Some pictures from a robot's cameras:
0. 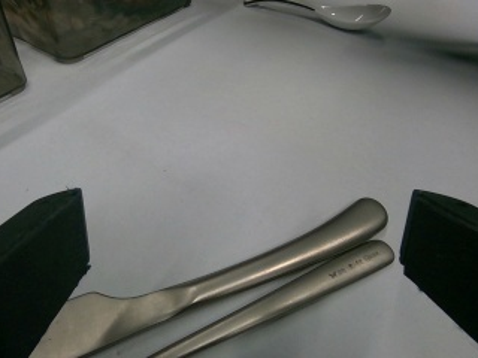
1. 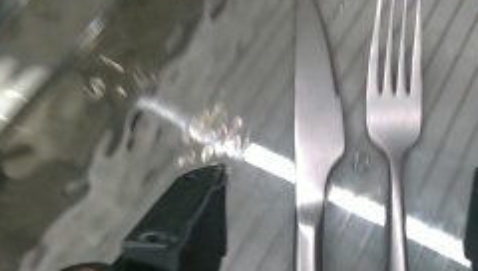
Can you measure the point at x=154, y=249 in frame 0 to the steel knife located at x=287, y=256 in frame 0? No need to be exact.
Approximately 6 cm

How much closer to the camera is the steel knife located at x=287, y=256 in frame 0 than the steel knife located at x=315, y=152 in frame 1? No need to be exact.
4 cm

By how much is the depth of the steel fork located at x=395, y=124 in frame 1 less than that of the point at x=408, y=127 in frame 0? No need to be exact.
5 cm

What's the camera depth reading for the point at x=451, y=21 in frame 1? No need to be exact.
Approximately 19 cm

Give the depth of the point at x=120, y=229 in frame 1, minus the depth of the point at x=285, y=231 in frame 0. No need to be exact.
3 cm

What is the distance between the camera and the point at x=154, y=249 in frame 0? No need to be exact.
Approximately 13 cm

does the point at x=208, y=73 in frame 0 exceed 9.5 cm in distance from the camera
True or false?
True

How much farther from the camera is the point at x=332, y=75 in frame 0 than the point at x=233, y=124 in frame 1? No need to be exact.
7 cm

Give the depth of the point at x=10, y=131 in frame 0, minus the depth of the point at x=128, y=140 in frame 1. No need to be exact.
-4 cm

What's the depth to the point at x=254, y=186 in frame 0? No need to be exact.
Approximately 17 cm

